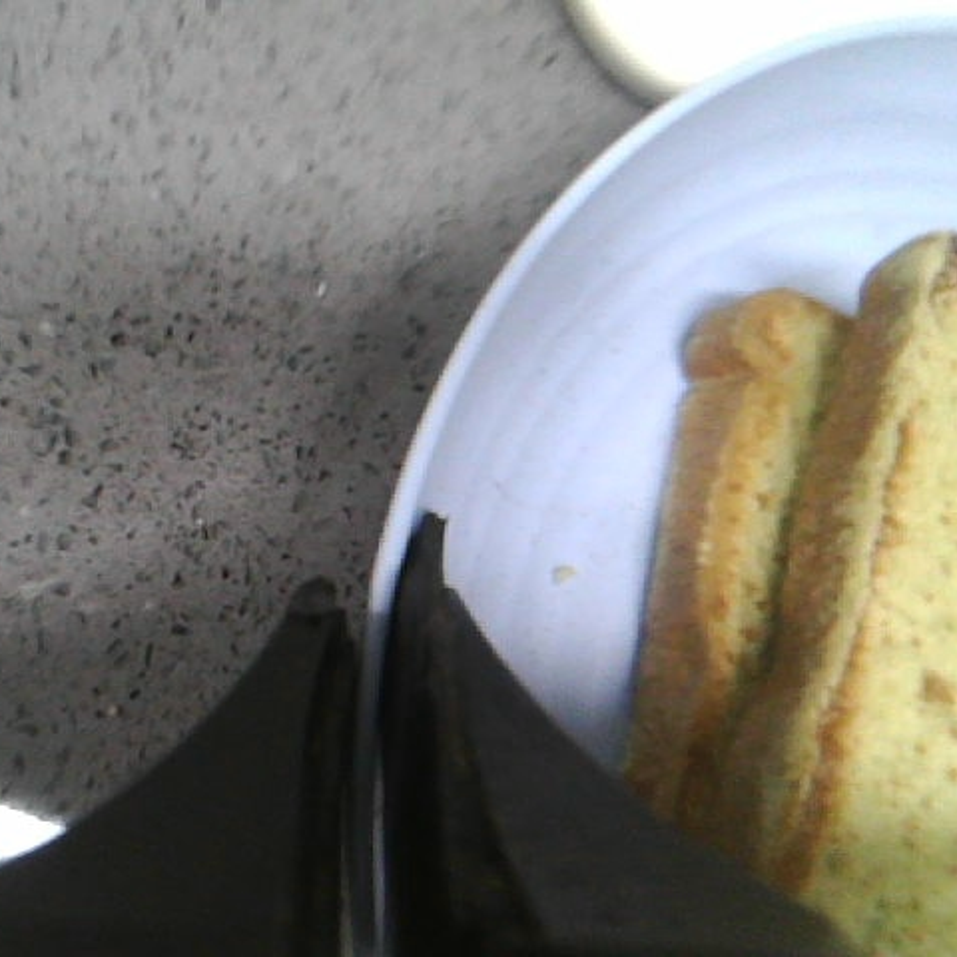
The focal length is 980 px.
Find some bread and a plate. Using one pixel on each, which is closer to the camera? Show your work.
Bread: at (758, 357), depth ~ 15.7 cm
Plate: at (856, 140), depth ~ 18.0 cm
Depths: 15.7 < 18.0
Closer: bread
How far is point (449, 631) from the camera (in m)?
0.103
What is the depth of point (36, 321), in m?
0.166
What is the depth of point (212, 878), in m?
0.061
